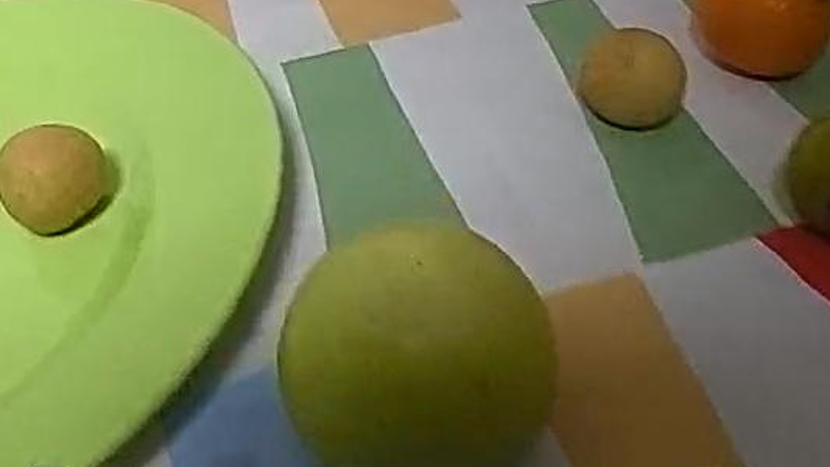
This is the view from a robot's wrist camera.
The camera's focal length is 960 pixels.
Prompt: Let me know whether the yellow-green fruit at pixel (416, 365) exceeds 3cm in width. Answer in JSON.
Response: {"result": true}

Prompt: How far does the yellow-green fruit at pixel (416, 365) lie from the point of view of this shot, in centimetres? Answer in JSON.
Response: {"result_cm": 15.1}

